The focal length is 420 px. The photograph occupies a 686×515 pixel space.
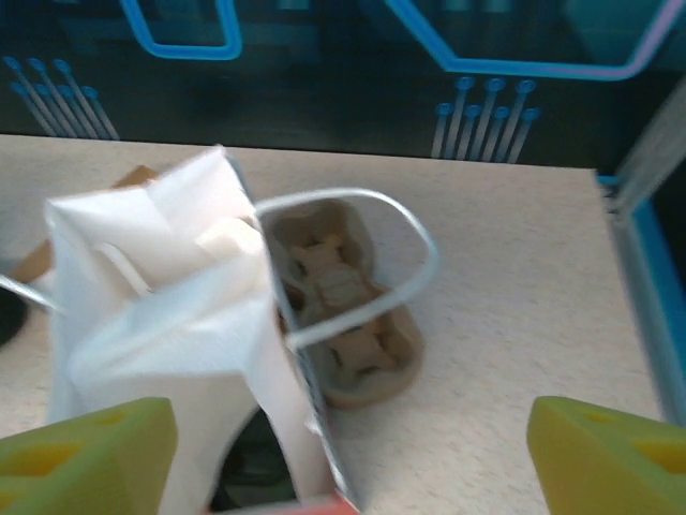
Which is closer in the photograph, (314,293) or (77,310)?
(77,310)

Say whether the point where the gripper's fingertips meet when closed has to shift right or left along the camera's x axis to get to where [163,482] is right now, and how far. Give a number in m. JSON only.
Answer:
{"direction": "left", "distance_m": 0.040}

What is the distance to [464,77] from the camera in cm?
51.3

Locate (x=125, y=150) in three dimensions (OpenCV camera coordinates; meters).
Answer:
(-0.341, -0.173, 0.649)

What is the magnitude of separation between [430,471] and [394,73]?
0.450m

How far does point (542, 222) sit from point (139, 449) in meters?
0.568

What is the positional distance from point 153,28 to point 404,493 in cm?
58.8

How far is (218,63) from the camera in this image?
1.756 feet

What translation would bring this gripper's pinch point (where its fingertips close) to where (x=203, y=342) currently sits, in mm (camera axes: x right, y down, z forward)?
(-73, 6, 118)

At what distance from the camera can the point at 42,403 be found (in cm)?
43.9

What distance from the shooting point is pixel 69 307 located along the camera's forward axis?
215 millimetres

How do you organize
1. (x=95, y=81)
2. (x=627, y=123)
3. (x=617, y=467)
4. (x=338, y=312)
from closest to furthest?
(x=617, y=467) → (x=338, y=312) → (x=627, y=123) → (x=95, y=81)

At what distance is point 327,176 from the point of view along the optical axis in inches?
23.90

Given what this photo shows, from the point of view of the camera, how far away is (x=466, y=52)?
1.598ft

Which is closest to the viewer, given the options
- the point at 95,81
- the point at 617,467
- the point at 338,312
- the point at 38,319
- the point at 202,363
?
the point at 617,467

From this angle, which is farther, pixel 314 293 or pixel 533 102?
pixel 533 102

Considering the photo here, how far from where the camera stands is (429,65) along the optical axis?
1.660 feet

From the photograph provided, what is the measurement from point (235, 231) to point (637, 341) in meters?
0.457

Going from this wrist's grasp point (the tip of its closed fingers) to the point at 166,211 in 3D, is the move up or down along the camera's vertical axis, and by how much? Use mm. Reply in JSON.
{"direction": "up", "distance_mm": 66}

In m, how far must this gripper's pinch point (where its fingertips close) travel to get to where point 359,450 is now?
0.348

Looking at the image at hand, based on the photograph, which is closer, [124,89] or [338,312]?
[338,312]

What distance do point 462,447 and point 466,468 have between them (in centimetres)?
1.8

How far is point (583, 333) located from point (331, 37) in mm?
447

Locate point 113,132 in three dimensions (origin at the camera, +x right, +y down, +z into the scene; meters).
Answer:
(-0.362, -0.202, 0.650)

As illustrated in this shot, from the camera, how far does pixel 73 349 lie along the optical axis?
208mm

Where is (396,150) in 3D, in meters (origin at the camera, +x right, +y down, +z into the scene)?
(0.076, -0.164, 0.619)

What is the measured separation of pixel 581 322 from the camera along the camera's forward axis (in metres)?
0.474
